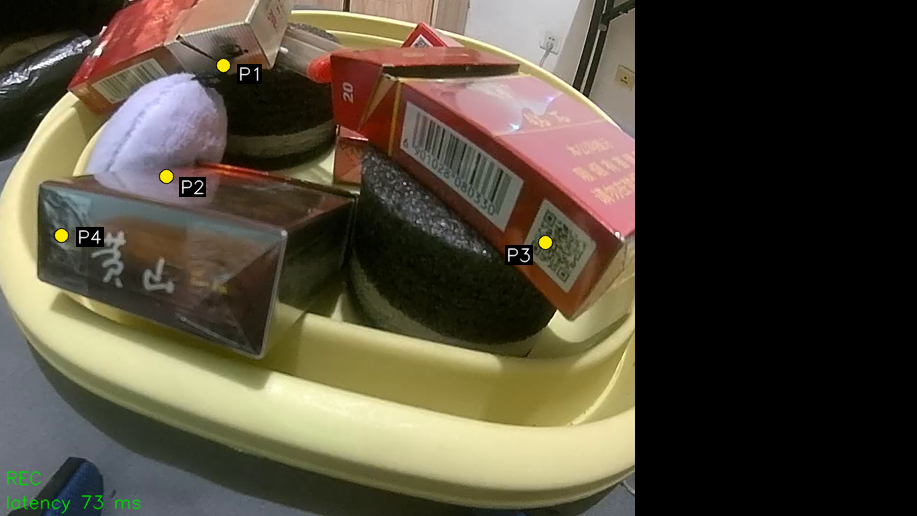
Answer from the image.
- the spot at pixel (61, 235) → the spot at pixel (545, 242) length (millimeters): 87
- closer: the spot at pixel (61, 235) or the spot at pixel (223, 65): spot at pixel (61, 235)
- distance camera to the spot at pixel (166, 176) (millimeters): 90
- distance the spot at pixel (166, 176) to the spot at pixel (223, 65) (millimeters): 60
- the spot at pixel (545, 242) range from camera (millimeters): 71
